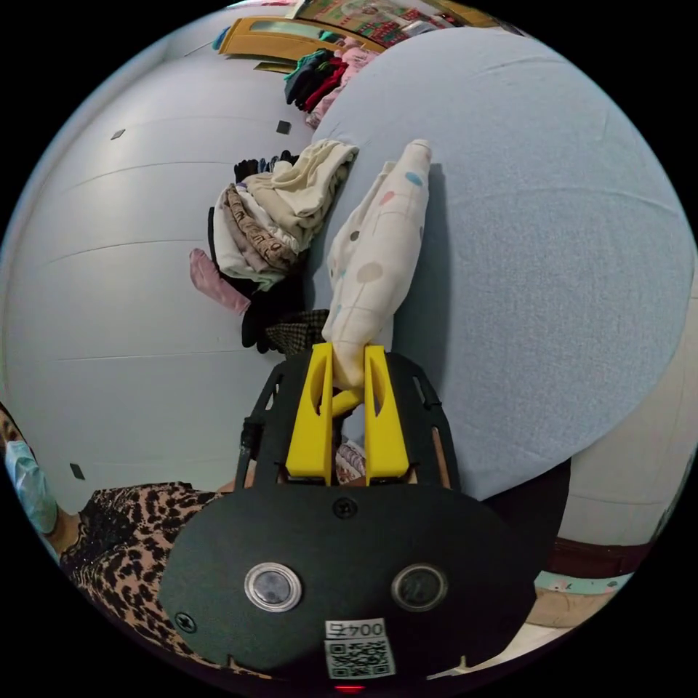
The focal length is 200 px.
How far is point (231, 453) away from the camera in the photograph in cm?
92.7

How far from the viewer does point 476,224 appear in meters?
0.179

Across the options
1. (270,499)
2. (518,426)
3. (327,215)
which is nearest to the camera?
(270,499)

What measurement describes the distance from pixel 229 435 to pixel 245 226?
0.978 m

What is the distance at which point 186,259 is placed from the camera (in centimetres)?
75.2

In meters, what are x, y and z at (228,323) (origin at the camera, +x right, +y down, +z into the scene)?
(-0.617, -0.162, 0.915)

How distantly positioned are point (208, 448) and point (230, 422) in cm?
20.3

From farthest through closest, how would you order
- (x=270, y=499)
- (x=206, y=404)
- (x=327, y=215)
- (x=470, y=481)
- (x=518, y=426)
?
1. (x=206, y=404)
2. (x=327, y=215)
3. (x=470, y=481)
4. (x=518, y=426)
5. (x=270, y=499)

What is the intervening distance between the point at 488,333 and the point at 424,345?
9.2cm

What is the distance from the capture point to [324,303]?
1.821 feet

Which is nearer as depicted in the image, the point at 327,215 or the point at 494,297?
the point at 494,297

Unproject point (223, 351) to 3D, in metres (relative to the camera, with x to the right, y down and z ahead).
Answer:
(-0.639, -0.022, 0.906)

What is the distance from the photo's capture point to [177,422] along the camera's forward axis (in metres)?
0.768

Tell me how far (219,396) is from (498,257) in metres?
1.144

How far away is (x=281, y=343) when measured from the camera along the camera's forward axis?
65.4 cm

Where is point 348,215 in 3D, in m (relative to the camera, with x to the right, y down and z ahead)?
(-0.003, -0.332, 0.414)

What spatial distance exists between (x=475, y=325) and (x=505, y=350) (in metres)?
0.045

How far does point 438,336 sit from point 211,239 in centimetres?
78.0

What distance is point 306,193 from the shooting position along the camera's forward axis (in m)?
0.490

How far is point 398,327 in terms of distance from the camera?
1.011 feet

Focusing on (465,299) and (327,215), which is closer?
(465,299)

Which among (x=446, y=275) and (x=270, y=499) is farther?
(x=446, y=275)

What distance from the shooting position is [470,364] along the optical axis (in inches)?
8.27
